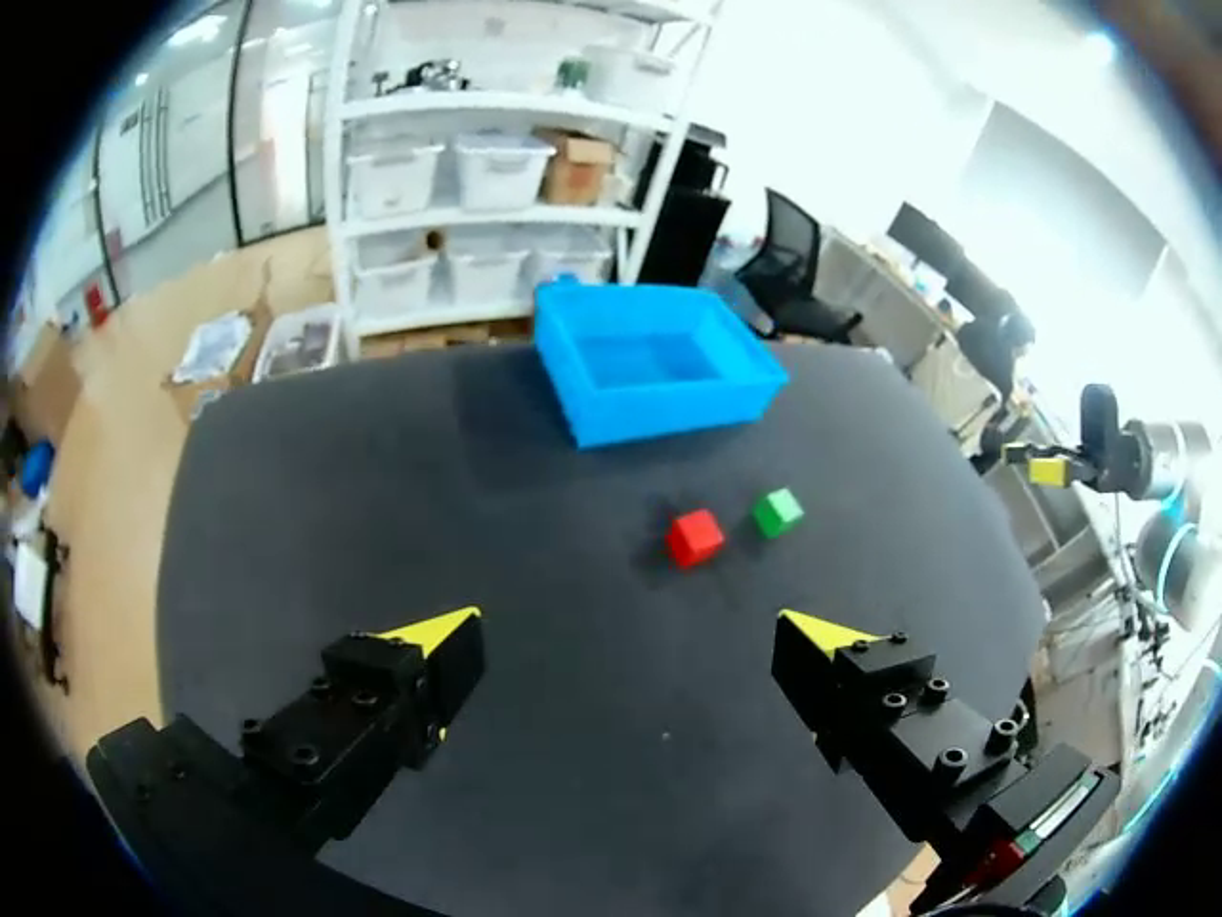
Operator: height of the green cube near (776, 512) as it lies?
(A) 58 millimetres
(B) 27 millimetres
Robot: B
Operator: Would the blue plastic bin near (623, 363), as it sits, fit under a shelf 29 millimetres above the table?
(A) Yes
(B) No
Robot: B
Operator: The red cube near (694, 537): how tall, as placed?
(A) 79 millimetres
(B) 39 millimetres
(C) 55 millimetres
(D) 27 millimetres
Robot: D
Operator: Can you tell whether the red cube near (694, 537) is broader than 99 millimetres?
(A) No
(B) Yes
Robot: A
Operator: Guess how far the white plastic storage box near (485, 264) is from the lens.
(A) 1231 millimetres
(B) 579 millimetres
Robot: A
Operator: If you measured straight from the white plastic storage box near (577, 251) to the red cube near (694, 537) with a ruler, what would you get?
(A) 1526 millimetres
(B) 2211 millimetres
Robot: A
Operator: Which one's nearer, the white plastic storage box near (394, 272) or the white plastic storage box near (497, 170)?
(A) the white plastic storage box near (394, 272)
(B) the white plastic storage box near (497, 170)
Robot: B
